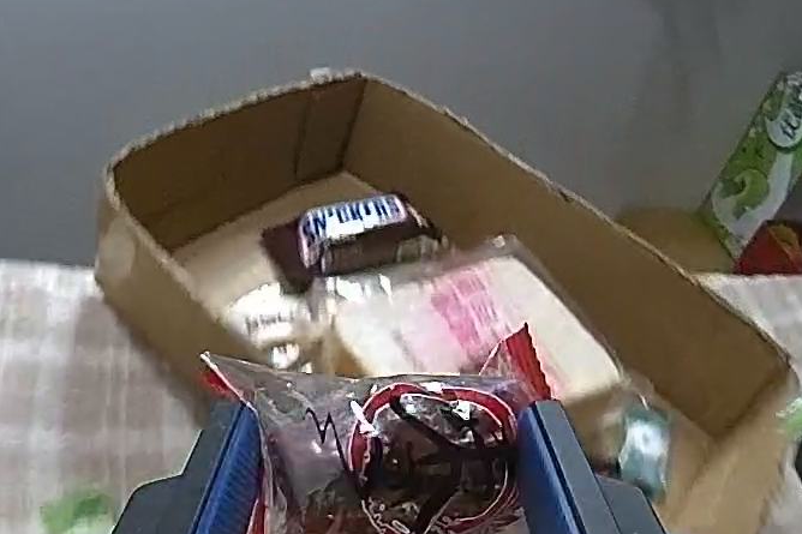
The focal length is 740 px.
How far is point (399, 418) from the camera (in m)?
0.108
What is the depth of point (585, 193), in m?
0.898
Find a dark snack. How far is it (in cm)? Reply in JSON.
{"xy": [378, 229], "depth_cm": 32.8}
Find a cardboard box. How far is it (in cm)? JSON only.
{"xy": [192, 197], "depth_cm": 30.8}
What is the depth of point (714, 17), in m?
0.761
